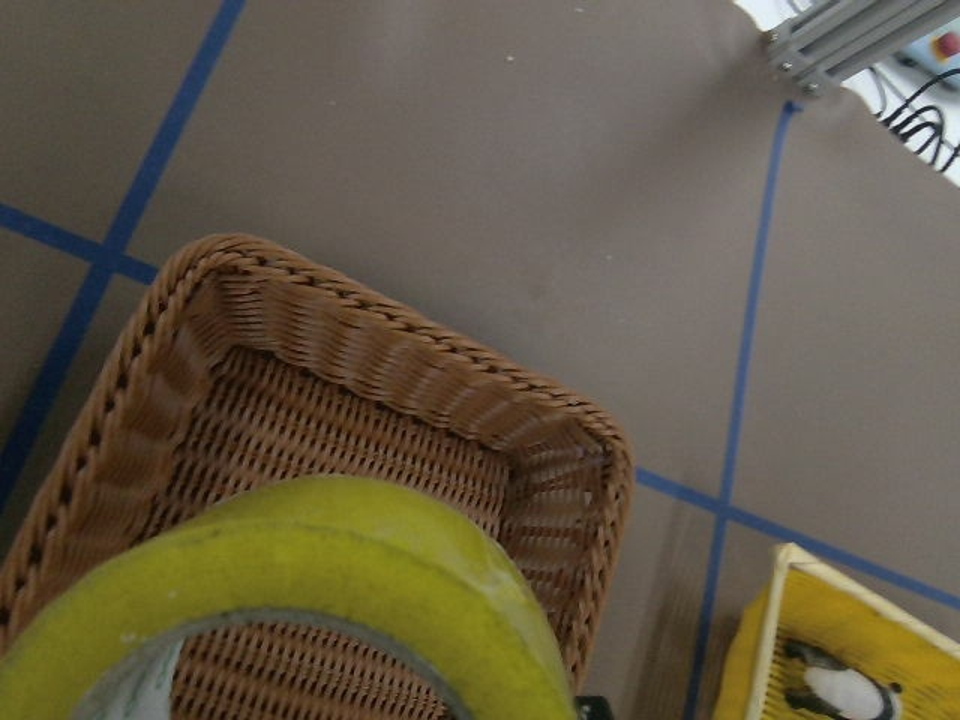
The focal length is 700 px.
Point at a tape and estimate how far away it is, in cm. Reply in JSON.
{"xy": [300, 584], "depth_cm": 12.5}
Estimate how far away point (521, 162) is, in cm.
44.9
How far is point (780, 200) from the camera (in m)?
0.555
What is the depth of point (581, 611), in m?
0.342
